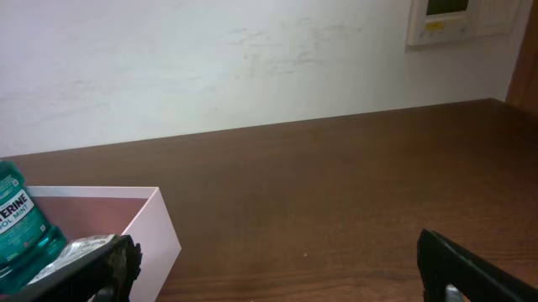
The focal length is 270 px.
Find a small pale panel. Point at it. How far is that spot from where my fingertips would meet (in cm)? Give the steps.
Where the fingertips would meet: pixel (265, 249), depth ≈ 9.5 cm
Small pale panel: pixel (458, 17), depth ≈ 53.3 cm
Forward = object depth − fingertip depth = 53.3 − 9.5 = 43.8 cm
Right of the fingertips ≈ 38.0 cm
Down from the fingertips ≈ -29.8 cm
Total distance = √(forward² + right² + down²) = √(43.8² + 38.0² + (-29.8)²) = 65.2 cm
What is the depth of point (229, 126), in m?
0.629
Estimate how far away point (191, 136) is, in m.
0.621
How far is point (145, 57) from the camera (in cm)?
54.9
